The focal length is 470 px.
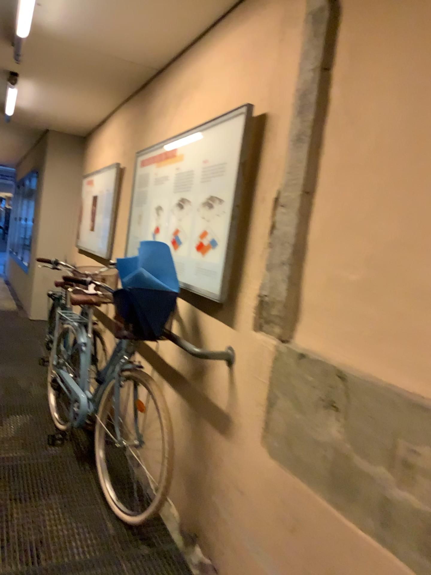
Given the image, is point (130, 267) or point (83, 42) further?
point (83, 42)

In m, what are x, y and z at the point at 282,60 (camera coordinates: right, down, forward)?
(0.29, -0.93, 2.00)

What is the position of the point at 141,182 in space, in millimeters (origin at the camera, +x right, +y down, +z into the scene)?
(-547, -741, 3535)

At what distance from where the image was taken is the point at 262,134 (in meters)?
2.09

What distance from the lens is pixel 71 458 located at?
9.09 ft

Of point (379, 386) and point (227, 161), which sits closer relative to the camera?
point (379, 386)

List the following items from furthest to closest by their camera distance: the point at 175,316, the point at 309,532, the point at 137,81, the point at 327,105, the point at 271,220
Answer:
the point at 137,81, the point at 175,316, the point at 271,220, the point at 327,105, the point at 309,532

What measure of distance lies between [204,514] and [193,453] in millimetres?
289

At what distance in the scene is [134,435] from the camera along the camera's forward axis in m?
2.23

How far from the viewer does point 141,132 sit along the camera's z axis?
3.76 metres

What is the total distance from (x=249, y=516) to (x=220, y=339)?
0.75 meters

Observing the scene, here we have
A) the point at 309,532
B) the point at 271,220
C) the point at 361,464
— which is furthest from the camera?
the point at 271,220

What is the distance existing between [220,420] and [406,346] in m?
1.05

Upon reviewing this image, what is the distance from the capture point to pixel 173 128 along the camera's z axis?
3072mm

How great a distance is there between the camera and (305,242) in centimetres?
179

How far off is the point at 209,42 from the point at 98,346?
195 cm

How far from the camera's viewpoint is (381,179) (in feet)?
4.81

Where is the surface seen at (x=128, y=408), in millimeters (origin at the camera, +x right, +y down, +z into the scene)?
(-421, 619, 2297)

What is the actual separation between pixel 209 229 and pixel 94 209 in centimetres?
284

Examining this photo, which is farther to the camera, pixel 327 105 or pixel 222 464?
pixel 222 464

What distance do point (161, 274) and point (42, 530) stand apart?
1267mm

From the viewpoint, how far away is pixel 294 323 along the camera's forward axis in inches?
71.3

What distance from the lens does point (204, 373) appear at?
234cm
